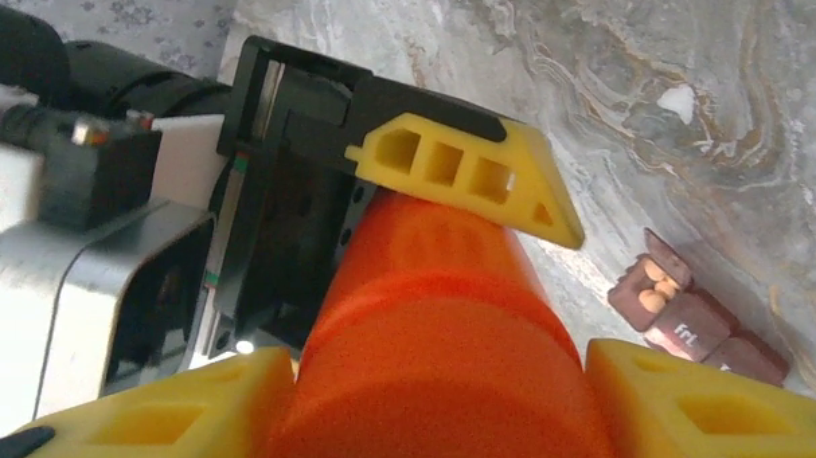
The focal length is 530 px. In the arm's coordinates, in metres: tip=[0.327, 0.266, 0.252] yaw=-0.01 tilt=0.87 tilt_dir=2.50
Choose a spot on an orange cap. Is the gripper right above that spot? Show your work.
Orange cap: at (430, 372)
Where the gripper would land: (760, 242)
Offset right in the picture ≈ 0.017 m (measured parallel to the ground, though from here the point appears left of the landing spot)
Offset up in the picture ≈ 0.008 m (measured parallel to the ground, though from here the point appears below the landing spot)
Picture right, in the arm's axes = (cos(yaw), sin(yaw)) = (cos(-0.01), sin(-0.01)) = (1.000, -0.010)
Picture up, in the arm's axes = (-sin(yaw), cos(yaw)) = (0.010, 1.000)
Move = offset right · picture right + offset up · picture up = 0.017 · (1.000, -0.010) + 0.008 · (0.010, 1.000) = (0.017, 0.008) m
New position = tip + move = (0.327, 0.266) + (0.017, 0.008) = (0.344, 0.274) m
Distance to move = √(0.017² + 0.008²) = 0.019 m
Lined up (within 0.02 m)? 0.019 < 0.02, so yes
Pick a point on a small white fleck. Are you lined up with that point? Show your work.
Small white fleck: at (675, 104)
Where the gripper would land: (760, 242)
Offset right in the picture ≈ -0.038 m
Offset up in the picture ≈ 0.075 m
Picture right, in the arm's axes = (cos(yaw), sin(yaw)) = (cos(-0.01), sin(-0.01)) = (1.000, -0.010)
Picture up, in the arm's axes = (-sin(yaw), cos(yaw)) = (0.010, 1.000)
Move = offset right · picture right + offset up · picture up = -0.038 · (1.000, -0.010) + 0.075 · (0.010, 1.000) = (-0.037, 0.075) m
New position = tip + move = (0.327, 0.266) + (-0.037, 0.075) = (0.290, 0.341) m
Distance to move = √((-0.037)² + 0.075²) = 0.084 m
Lined up (within 0.02 m)? 0.084 ≥ 0.02, so no
